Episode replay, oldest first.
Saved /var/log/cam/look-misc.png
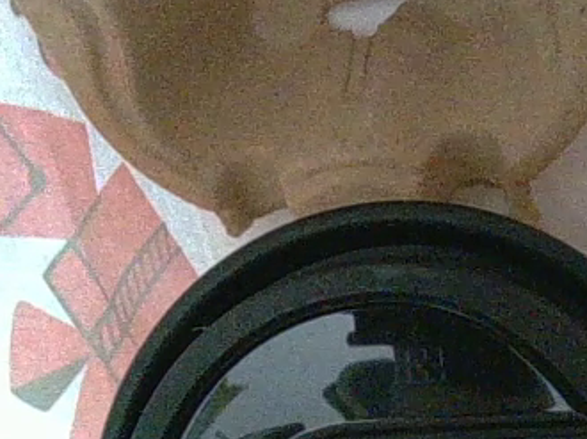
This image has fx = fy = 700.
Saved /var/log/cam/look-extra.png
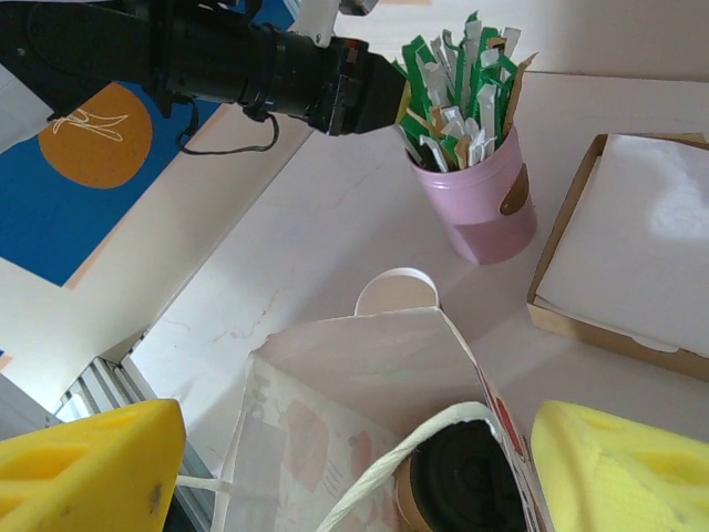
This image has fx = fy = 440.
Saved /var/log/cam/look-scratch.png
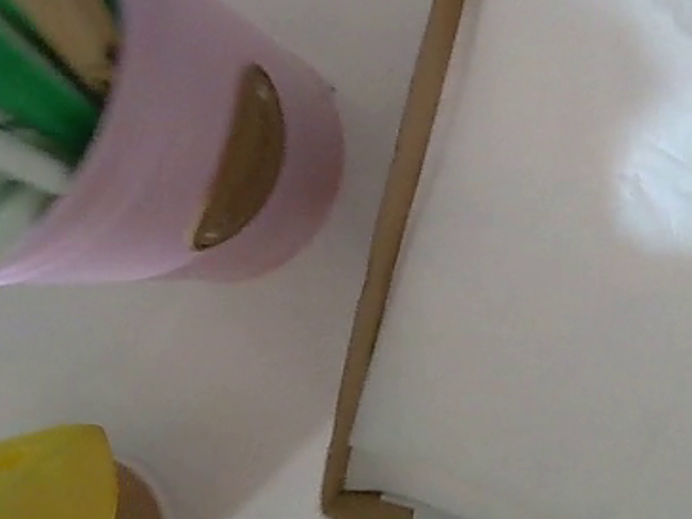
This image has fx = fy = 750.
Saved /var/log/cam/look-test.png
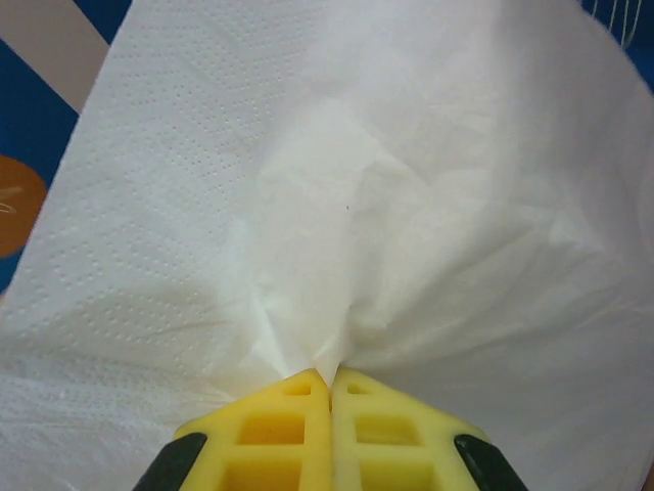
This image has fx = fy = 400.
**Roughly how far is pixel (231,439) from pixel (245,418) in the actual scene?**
0.7 cm

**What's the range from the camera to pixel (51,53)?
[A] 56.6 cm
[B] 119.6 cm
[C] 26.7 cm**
A

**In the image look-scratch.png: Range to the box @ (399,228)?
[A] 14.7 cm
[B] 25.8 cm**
B

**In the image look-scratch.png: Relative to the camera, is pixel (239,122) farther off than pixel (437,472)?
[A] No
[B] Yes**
A

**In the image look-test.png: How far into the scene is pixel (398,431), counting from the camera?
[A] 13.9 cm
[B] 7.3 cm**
B

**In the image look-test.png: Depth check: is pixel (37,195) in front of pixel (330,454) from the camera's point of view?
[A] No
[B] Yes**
A

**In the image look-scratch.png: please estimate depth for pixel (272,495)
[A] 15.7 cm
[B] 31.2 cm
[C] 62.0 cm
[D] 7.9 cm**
B

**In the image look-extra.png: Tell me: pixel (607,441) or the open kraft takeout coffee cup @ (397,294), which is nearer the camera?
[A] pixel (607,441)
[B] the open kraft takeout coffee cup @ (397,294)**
A

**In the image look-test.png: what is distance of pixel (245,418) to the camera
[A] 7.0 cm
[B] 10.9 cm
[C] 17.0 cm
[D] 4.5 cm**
A

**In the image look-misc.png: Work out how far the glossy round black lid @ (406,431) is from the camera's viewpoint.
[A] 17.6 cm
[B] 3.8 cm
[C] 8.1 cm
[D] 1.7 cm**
C

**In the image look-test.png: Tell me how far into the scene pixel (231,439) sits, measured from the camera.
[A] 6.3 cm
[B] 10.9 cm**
A

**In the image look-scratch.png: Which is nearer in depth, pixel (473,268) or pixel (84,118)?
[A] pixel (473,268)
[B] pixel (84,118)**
B

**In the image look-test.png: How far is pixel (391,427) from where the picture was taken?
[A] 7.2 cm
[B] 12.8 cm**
A

